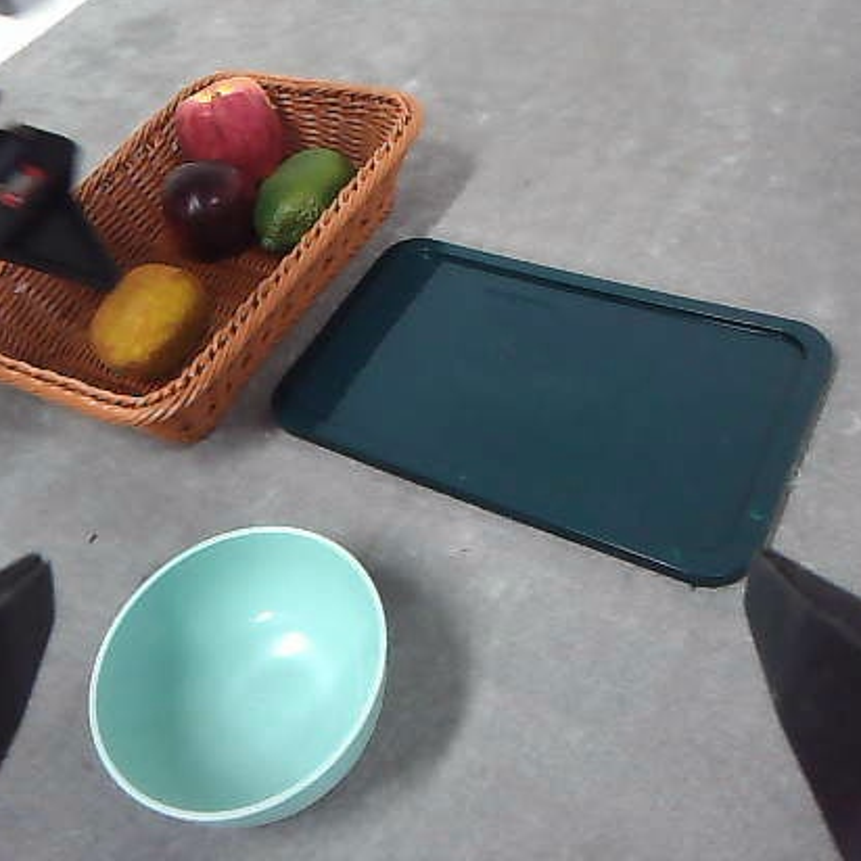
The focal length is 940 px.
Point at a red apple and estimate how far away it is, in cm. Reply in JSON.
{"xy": [233, 124], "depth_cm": 60.9}
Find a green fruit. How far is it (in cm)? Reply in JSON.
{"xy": [301, 197], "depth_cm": 56.7}
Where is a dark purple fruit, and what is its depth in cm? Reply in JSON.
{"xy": [207, 201], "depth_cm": 57.6}
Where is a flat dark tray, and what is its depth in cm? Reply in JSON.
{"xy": [552, 402], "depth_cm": 48.9}
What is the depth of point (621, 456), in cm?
45.8
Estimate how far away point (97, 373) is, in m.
0.565
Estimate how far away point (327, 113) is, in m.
0.633
